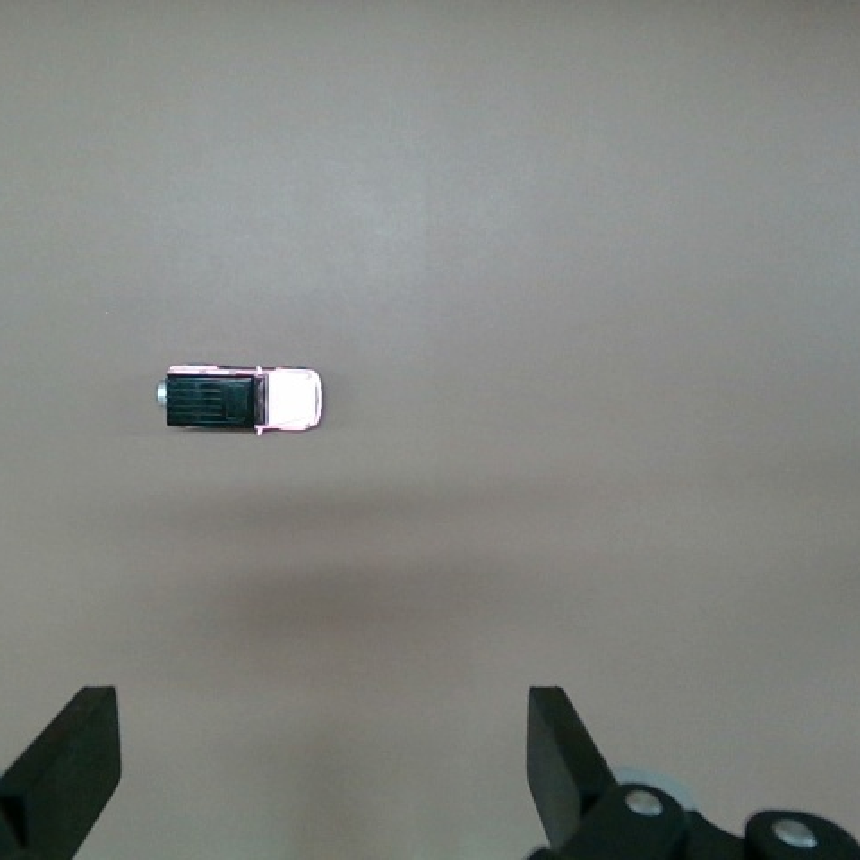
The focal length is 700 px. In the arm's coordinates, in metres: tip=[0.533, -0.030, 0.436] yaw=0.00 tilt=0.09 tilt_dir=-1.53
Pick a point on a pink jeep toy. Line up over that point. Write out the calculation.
Pink jeep toy: at (240, 400)
Where the gripper would land: (355, 418)
Error right in the picture ≈ -0.090 m
Error up in the picture ≈ 0.023 m
Picture right, in the arm's axes = (cos(yaw), sin(yaw)) = (cos(0.00), sin(0.00)) = (1.000, 0.000)
Picture up, in the arm's axes = (-sin(yaw), cos(yaw)) = (0.000, 1.000)
Move = error right * picture right + error up * picture up = -0.090 * (1.000, 0.000) + 0.023 * (0.000, 1.000) = (-0.090, 0.023) m
Target = tip + move = (0.533, -0.030) + (-0.090, 0.023) = (0.443, -0.007) m
Distance to move = sqrt((-0.090)^2 + 0.023^2) = 0.093 m
Lined up before moving (within 0.02 m)? 0.093 >= 0.02, so no
